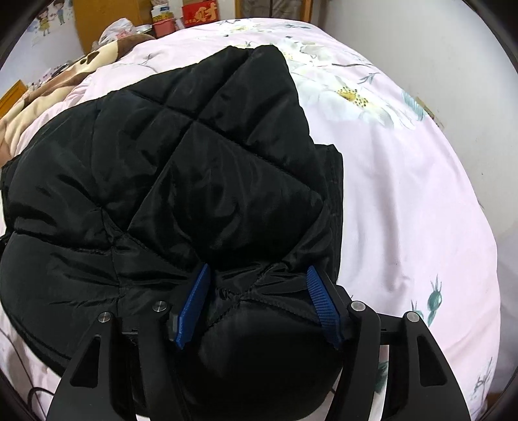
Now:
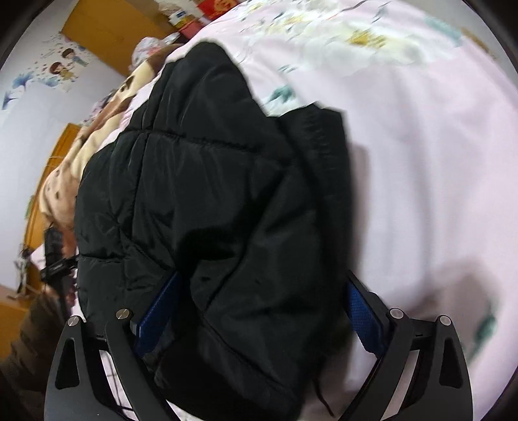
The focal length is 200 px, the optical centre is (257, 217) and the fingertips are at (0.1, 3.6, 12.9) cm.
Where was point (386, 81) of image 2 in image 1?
[367, 134]
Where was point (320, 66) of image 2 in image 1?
[311, 105]
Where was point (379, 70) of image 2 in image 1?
[362, 125]
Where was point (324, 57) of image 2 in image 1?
[318, 100]
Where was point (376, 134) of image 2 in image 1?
[352, 170]
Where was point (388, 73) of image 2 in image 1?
[369, 128]
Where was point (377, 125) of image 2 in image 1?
[353, 163]
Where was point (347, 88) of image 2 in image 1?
[333, 130]
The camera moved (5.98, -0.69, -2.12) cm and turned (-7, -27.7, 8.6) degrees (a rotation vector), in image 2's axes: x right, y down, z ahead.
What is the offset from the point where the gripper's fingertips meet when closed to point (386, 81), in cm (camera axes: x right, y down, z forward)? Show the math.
Same point in image 1: (367, 134)
Lens distortion: significant, but it mostly cancels in the depth
Without the rotation = (367, 134) rotated by (7, 27.7, -8.6) degrees = (552, 4)
Parallax in x = 552 - 386 = 166 px
Pixels from centre = 552 - 257 = 295 px
Depth = (focal length * move right - pixels from centre * move ahead) / parallax = (200 * 5.98 - 295 * (-2.12)) / 166 = (1196 - (-625.4)) / 166 = 1821.4 / 166 = 11.0 cm
Right of the camera ≈ 10.8 cm
Down from the camera ≈ -11.3 cm
Offset = (right, down, depth) - fingertips = (10.8, -11.3, 11.0) - (0.1, 3.6, 12.9) = (10.7, -14.9, -1.9) cm
Between the fingers? no
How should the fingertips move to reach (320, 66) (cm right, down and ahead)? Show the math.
Same point in image 1: (311, 105)
Lens distortion: too large to triangulate
Estimated depth ≈ 16.0 cm
Right of the camera ≈ 6.8 cm
Down from the camera ≈ -16.1 cm
Offset = (right, down, depth) - fingertips = (6.8, -16.1, 16.0) - (0.1, 3.6, 12.9) = (6.7, -19.7, 3.1) cm
Between the fingers? no
